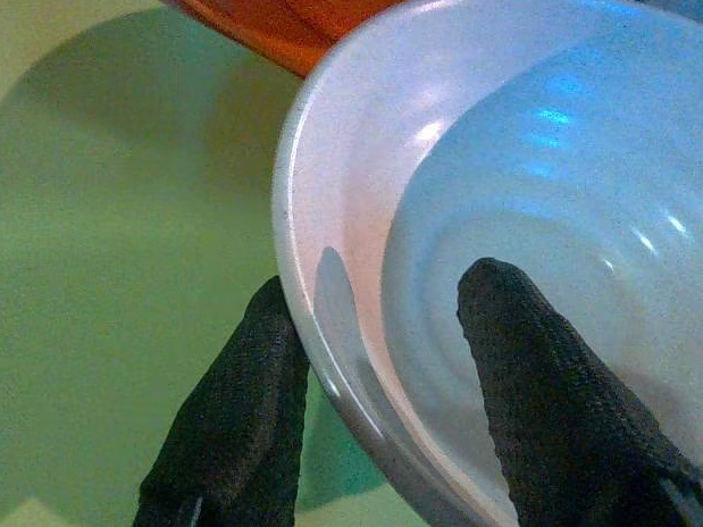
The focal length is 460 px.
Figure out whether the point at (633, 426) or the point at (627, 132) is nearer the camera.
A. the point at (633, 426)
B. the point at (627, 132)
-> A
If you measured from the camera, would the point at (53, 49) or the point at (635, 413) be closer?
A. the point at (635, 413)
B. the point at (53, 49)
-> A
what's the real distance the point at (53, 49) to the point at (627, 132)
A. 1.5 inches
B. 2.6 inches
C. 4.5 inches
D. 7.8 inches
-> D
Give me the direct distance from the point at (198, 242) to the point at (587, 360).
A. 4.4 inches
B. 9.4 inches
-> A
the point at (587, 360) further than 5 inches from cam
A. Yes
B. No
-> B
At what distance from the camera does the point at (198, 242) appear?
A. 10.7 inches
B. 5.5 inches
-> B
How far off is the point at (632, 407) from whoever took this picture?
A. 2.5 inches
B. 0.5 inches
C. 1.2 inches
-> A
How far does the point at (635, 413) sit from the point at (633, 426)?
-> 0.1 inches
